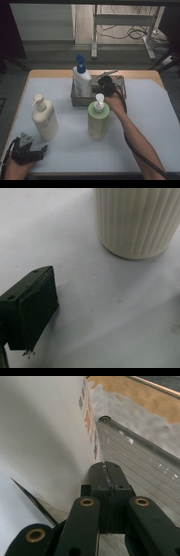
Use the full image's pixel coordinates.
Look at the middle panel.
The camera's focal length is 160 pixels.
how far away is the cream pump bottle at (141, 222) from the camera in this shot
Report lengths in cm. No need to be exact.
Looks like 8 cm.

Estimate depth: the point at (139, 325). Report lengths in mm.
93 mm.

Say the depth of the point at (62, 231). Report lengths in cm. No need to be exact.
It's about 13 cm away.

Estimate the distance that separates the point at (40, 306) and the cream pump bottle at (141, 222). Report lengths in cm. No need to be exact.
It's about 6 cm.

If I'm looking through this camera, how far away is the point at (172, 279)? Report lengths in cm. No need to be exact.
The depth is 10 cm.

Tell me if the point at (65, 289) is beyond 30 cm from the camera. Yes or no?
No

